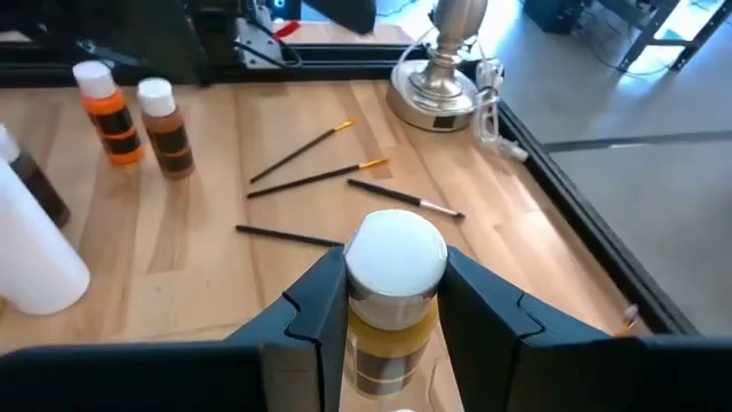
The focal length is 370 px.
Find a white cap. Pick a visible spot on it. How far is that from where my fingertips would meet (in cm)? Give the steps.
Where the fingertips would meet: pixel (399, 267), depth ≈ 10.9 cm
White cap: pixel (93, 73), depth ≈ 32.1 cm
Forward = object depth − fingertip depth = 32.1 − 10.9 = 21.2 cm
Right of the fingertips ≈ -24.6 cm
Down from the fingertips ≈ -13.2 cm
Total distance = √(forward² + right² + down²) = √(21.2² + (-24.6)² + (-13.2)²) = 35.1 cm
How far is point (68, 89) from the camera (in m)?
0.46
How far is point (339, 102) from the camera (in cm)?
51.8
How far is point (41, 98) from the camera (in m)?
0.44
